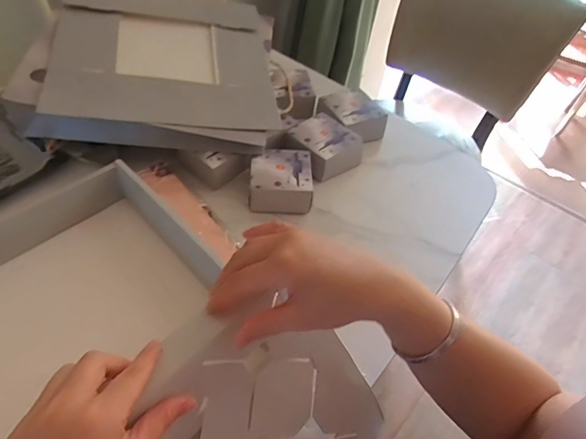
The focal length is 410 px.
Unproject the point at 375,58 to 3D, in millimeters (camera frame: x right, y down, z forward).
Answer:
(334, -652, 1679)

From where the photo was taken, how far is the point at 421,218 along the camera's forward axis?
1.955 ft

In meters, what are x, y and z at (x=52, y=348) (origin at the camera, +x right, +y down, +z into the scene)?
(-0.314, 0.169, 0.512)

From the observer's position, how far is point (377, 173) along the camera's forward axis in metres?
0.649

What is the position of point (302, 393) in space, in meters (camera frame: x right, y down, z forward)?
(0.008, 0.167, 0.392)

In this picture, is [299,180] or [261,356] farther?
[299,180]

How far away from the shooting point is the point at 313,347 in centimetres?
40.0

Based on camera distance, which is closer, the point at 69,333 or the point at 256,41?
the point at 69,333

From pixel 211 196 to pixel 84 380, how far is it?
0.338 metres

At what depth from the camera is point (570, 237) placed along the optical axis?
58.20 inches

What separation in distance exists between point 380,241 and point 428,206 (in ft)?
0.309

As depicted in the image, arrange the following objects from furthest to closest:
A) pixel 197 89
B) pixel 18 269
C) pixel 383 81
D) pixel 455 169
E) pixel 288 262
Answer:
pixel 383 81
pixel 455 169
pixel 197 89
pixel 18 269
pixel 288 262

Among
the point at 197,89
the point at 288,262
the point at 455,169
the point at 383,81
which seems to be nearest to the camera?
the point at 288,262

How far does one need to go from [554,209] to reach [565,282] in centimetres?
27.8

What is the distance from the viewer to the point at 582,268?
1467mm

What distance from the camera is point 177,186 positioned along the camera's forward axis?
1.841 feet

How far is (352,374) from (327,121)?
391 mm

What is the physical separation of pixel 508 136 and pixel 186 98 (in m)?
1.742

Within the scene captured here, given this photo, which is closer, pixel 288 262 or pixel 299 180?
pixel 288 262

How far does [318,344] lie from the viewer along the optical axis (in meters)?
0.402

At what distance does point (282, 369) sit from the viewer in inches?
15.17

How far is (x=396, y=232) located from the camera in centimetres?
58.7

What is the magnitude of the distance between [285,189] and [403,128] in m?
0.287
